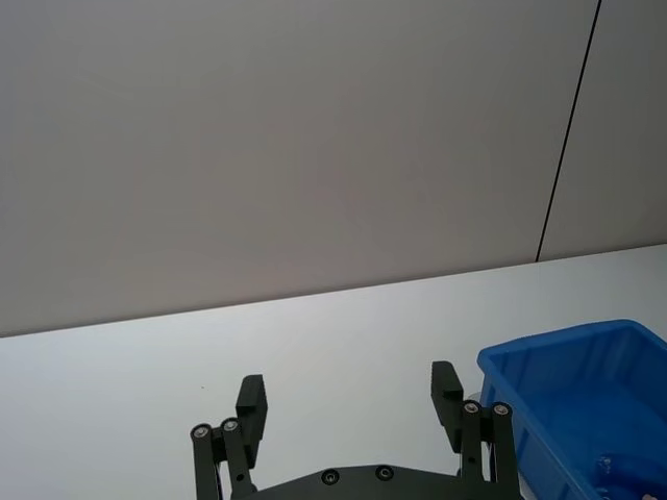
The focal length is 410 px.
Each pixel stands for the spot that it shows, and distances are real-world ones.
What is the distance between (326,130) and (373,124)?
0.186ft

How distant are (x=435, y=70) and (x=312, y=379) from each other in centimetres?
37.4

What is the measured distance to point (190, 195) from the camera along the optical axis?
478 millimetres

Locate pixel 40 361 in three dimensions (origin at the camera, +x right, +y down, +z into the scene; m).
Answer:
(-0.329, 0.132, 0.453)

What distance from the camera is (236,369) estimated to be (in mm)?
447

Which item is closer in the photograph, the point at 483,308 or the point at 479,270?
the point at 483,308

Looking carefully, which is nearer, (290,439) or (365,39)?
(290,439)

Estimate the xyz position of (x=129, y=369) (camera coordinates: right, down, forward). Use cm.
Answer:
(-22.4, 13.7, 44.5)

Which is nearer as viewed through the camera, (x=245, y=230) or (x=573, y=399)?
(x=573, y=399)

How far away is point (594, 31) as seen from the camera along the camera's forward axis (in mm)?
492

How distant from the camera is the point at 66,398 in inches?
16.20

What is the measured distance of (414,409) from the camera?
0.405 metres

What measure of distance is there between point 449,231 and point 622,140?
0.902 ft

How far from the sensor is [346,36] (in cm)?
43.5

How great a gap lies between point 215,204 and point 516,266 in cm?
44.9

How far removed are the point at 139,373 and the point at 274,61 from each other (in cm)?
36.3

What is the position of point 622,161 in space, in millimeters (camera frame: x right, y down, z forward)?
(418, -120, 592)

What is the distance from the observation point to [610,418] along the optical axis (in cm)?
38.5

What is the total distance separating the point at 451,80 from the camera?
0.483 m

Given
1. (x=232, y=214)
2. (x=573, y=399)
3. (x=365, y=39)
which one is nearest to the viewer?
(x=573, y=399)

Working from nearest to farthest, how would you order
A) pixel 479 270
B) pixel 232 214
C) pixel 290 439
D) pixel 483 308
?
pixel 290 439
pixel 232 214
pixel 483 308
pixel 479 270

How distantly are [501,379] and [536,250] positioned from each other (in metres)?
0.358

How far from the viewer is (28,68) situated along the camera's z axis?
1.264 ft
